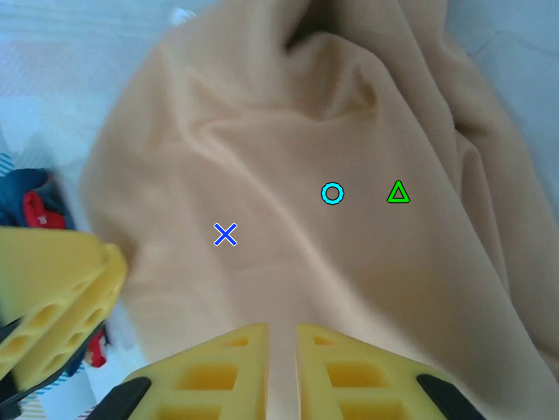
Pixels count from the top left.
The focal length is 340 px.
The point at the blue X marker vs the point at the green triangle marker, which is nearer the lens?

The point at the green triangle marker

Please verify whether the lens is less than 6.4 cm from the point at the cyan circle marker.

No

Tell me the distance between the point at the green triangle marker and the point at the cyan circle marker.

2.3 cm

